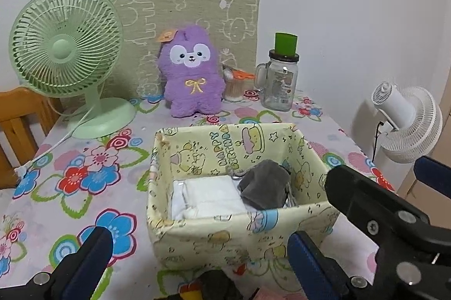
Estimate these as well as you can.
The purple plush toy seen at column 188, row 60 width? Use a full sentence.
For the purple plush toy seen at column 188, row 60, the width is 0.118 m.
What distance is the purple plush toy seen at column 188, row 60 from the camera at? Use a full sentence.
From the lens, the purple plush toy seen at column 188, row 60 is about 0.484 m away.
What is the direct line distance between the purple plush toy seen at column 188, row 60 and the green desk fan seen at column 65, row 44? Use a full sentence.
The purple plush toy seen at column 188, row 60 and the green desk fan seen at column 65, row 44 sit about 0.265 m from each other.
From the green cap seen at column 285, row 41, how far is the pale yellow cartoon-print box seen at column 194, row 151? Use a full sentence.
The actual distance between the green cap seen at column 285, row 41 and the pale yellow cartoon-print box seen at column 194, row 151 is close to 0.342 m.
